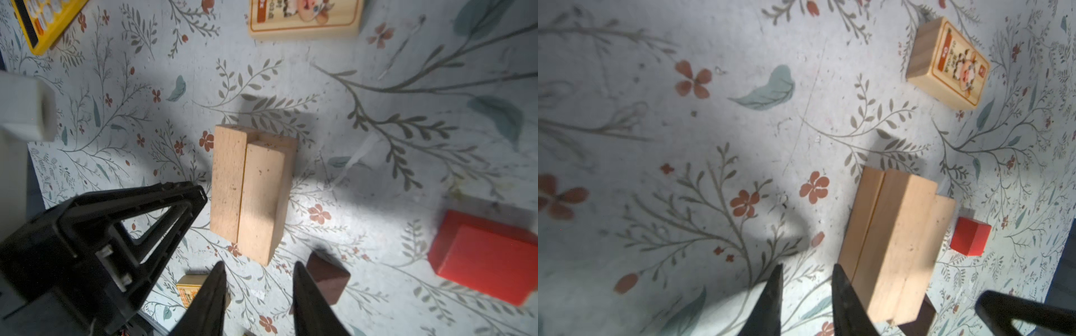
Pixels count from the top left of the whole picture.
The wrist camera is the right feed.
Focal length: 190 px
> Let me know whether the red cube @ [970, 240] exceeds 5 cm in width.
nope
